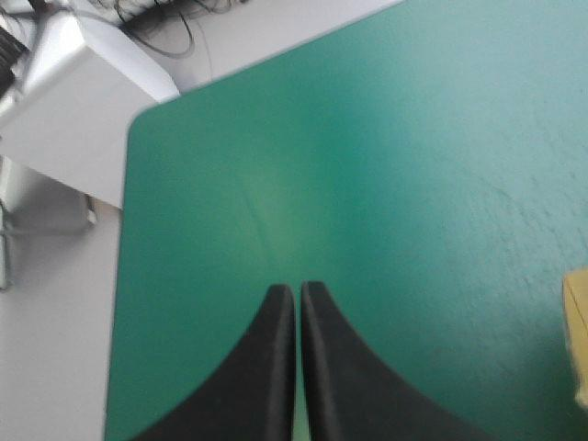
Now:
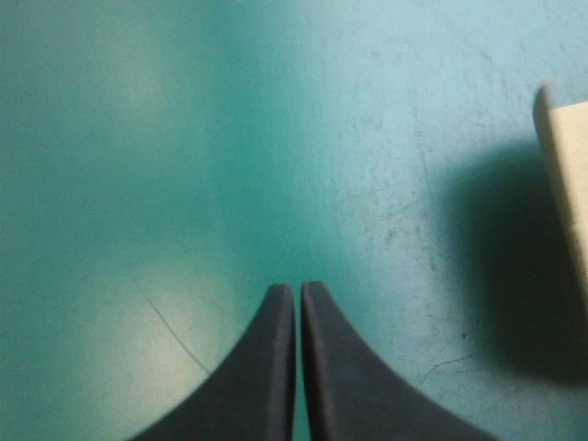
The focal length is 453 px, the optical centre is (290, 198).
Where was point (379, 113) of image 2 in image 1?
[410, 244]
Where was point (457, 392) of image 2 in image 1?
out of view
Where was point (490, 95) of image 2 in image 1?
[506, 220]
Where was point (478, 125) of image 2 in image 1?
[499, 247]
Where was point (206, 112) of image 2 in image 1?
[274, 256]
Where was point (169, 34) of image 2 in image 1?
[248, 201]
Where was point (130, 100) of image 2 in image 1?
[221, 252]
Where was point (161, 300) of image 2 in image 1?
hidden
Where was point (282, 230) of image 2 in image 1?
hidden
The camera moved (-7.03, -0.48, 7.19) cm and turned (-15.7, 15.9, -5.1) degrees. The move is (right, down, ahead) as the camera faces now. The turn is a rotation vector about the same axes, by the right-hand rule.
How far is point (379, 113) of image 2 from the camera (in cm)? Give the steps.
Match in image 1: (410, 244)
Lens distortion: small
Corrected for the turn = (410, 244) rotated by (15.7, -15.9, 5.1) degrees = (283, 124)
Disparity in x = 283 - 379 = -96 px
Pixels from centre = 283 - 290 = -7 px
Depth = (focal length * move right - pixels from centre * move ahead) / disparity = (453 * (-7.03) - (-7) * 7.19) / (-96) = (-3184.59 - (-50.33)) / (-96) = -3134.26 / (-96) = 32.6 cm
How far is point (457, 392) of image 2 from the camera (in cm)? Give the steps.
Match in image 1: out of view, so can't triangulate
Estimated depth: about 29.5 cm
